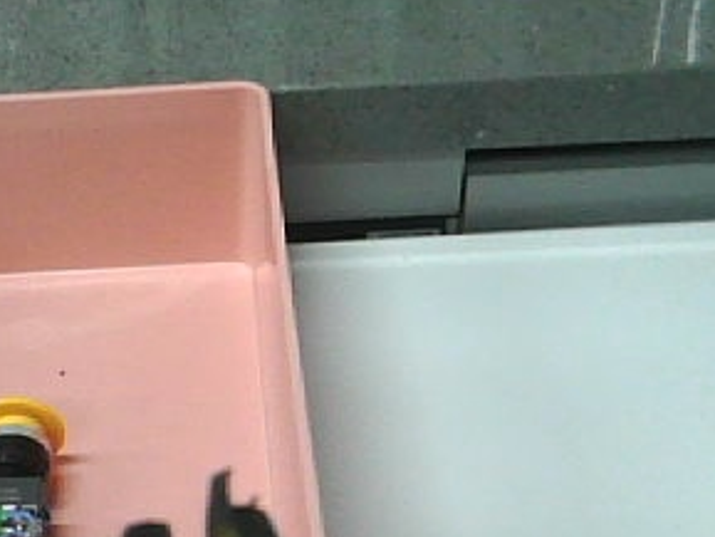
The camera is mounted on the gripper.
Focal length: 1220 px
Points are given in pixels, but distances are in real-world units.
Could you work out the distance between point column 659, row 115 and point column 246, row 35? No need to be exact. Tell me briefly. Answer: Around 20 cm, point to point.
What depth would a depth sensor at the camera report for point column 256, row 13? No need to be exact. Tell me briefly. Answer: Roughly 65 cm.
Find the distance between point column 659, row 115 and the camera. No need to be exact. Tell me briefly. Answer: Looks like 61 cm.
